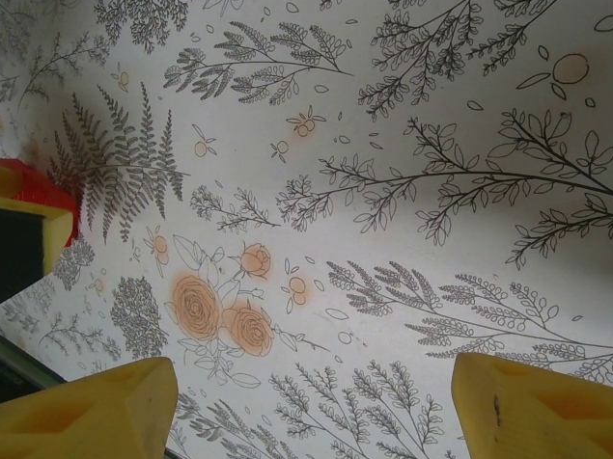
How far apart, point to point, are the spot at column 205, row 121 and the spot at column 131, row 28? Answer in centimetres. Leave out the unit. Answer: 7.7
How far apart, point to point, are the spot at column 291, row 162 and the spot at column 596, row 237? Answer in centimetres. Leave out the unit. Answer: 11.6
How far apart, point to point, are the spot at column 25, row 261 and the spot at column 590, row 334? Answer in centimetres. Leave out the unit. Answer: 24.9
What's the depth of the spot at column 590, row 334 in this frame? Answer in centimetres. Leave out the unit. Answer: 12.0
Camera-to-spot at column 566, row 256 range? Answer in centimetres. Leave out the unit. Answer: 12.0
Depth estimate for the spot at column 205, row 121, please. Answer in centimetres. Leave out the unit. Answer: 19.3
